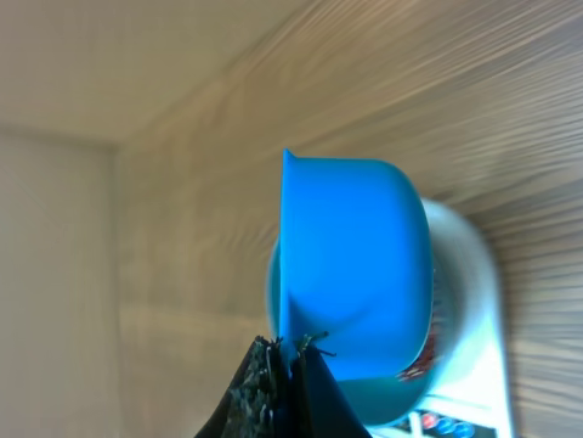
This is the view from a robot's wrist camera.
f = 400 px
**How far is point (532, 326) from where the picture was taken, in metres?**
0.283 metres

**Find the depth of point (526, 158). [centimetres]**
28.8 centimetres

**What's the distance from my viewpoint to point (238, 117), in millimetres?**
564 millimetres

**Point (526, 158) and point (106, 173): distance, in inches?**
34.2 inches

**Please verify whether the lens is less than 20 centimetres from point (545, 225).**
No

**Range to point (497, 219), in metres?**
0.302 metres

